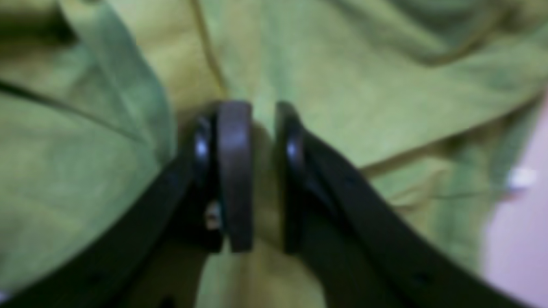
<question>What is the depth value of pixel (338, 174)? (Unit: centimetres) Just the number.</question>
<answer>8.5</answer>
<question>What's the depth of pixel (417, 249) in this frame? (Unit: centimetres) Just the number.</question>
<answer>6.4</answer>
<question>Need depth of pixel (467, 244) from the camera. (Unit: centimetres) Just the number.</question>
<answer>13.1</answer>
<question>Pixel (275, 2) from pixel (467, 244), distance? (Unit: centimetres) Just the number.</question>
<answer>10.9</answer>
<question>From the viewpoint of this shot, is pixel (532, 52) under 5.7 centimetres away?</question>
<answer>No</answer>
